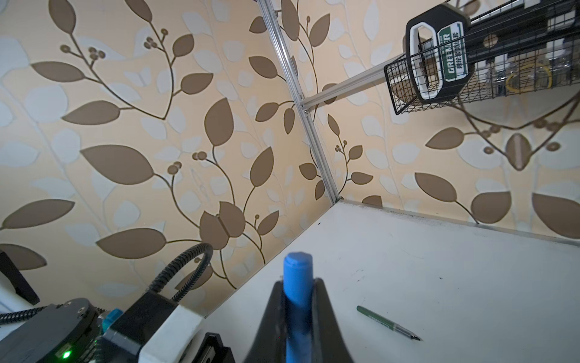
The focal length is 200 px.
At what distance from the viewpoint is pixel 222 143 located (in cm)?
68.9

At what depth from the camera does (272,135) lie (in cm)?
79.2

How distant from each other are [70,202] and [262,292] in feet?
1.753

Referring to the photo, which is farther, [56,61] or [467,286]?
[56,61]

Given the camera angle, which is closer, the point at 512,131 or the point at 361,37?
the point at 512,131

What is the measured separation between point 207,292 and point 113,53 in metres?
0.703

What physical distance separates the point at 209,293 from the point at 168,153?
1.476ft

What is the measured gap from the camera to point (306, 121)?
85.1 cm

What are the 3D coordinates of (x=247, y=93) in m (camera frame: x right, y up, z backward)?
(-0.180, 0.281, -0.732)

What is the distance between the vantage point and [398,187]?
0.671 metres

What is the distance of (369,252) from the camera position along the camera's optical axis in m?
0.573

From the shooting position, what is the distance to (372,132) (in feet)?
2.137

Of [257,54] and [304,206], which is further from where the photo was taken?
[304,206]

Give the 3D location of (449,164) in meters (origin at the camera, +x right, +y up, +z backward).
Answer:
(0.389, 0.028, -0.521)

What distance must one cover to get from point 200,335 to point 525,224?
65.7 centimetres

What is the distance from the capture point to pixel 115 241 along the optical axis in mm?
545

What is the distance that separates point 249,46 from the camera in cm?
73.3

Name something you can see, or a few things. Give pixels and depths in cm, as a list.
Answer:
- blue cap (298, 273): 8.0 cm
- green pen (387, 324): 38.6 cm
